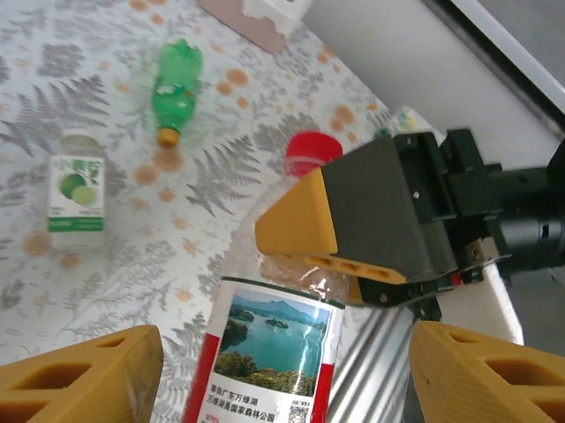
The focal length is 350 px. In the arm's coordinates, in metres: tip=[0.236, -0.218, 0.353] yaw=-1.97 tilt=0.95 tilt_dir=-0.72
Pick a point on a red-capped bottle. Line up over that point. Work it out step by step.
Red-capped bottle: pixel (266, 365)
Where the gripper would land: (229, 352)
Error right in the image ≈ 0.013 m
Error up in the image ≈ -0.004 m
Image right, in the arm's axes = (cos(yaw), sin(yaw)) = (cos(-1.97), sin(-1.97)) = (-0.389, -0.921)
Image up, in the arm's axes = (-sin(yaw), cos(yaw)) = (0.921, -0.389)
Move = error right × image right + error up × image up = 0.013 × (-0.389, -0.921) + (-0.004) × (0.921, -0.389) = (-0.009, -0.010) m
New position = tip + move = (0.236, -0.218) + (-0.009, -0.010) = (0.227, -0.228) m
Distance to move = √((-0.009)² + (-0.010)²) = 0.013 m
Lined up before the move (within 0.02 m)? 0.013 < 0.02, so yes
